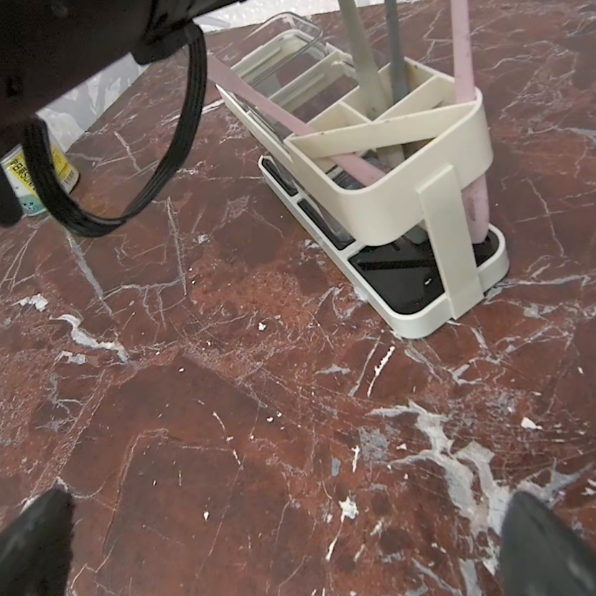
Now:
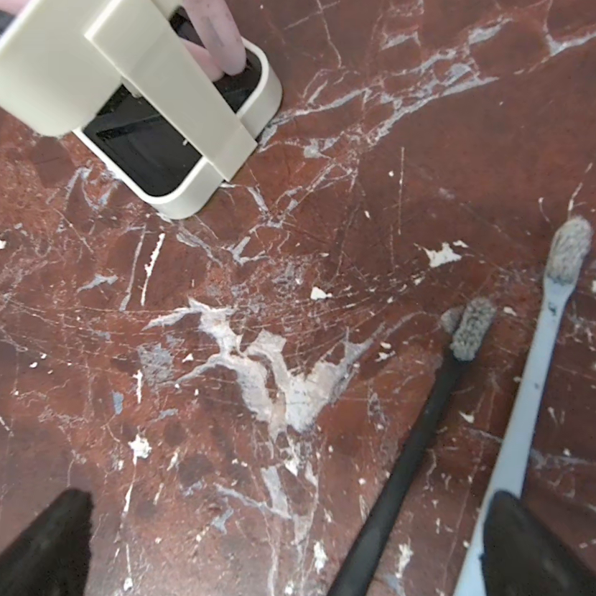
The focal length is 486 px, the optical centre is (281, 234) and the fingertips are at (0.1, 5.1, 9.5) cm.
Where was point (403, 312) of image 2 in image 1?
out of view
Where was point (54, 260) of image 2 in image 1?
[301, 346]
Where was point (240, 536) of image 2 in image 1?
out of view
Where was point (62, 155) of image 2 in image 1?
[320, 275]
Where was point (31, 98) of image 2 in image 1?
[377, 218]
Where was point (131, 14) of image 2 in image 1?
[444, 185]
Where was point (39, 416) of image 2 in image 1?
[266, 460]
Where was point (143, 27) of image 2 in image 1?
[447, 194]
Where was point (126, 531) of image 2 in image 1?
[324, 577]
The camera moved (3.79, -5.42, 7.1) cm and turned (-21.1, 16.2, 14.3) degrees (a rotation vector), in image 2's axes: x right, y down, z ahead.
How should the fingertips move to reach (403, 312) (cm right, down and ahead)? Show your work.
In image 1: out of view, so can't triangulate
Estimated depth ≈ 18.6 cm
Right of the camera ≈ 4.7 cm
Down from the camera ≈ 2.8 cm
From the fingertips = (right, down, depth) - fingertips = (4.7, 2.8, 18.6) - (0.1, 5.1, 9.5) = (4.6, -2.3, 9.1) cm
Is that point where the fingertips would close? no
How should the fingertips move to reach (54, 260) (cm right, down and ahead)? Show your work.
In image 1: (301, 346)
Lens distortion: small
With the camera's turn undone = (301, 346) rotated by (21.1, -16.2, -14.3) degrees = (167, 175)
Parallax in x = 167 - 54 = 113 px
Pixels from centre = 167 - 281 = -114 px
Depth = (focal length × move right - pixels from centre × move ahead) / parallax = (486 × 3.79 - (-114) × 7.1) / 113 = (1841.94 - (-809.4)) / 113 = 2651.34 / 113 = 23.5 cm
Right of the camera = (x - centre x) × depth / focal length = (54 - 281) × 23.5 / 486 = -11.0 cm
Down from the camera = (y - centre y) × depth / focal length = (260 - 234) × 23.5 / 486 = 1.3 cm
From the fingertips = (right, down, depth) - fingertips = (-11.0, 1.3, 23.5) - (0.1, 5.1, 9.5) = (-11.1, -3.8, 14.0) cm
Is that point where the fingertips would close? no
